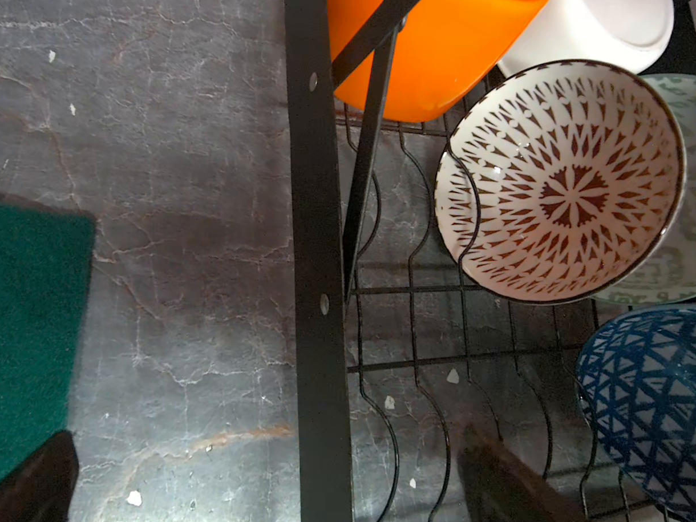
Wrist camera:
<question>How far is the spot at (670,311) from the spot at (102,210)?
A) 0.150m B) 0.607m C) 1.222m D) 0.302m</question>
<answer>D)</answer>
<question>How far is the spot at (424,146) from the spot at (67,100)?
A) 0.151m B) 0.222m C) 0.482m D) 0.327m</question>
<answer>B)</answer>
<question>How far is the spot at (406,189) from the spot at (85,186)?
A) 0.348m B) 0.194m C) 0.627m D) 0.108m</question>
<answer>B)</answer>
<question>Figure out the depth difference between the spot at (424,146) and the closer spot at (102,210)
A) 0.421m B) 0.103m C) 0.208m</question>
<answer>B)</answer>
<question>Could you estimate how far the spot at (406,189) is from the camera?
A) 0.041m B) 0.266m C) 0.142m D) 0.076m</question>
<answer>B)</answer>
<question>From this vantage point, how far off is the spot at (160,146)?
A) 0.191m B) 0.324m C) 0.112m D) 0.550m</question>
<answer>A)</answer>
<question>I want to know how far the spot at (67,100) is from the camera.
A) 0.345m B) 0.703m C) 1.431m D) 0.170m</question>
<answer>D)</answer>
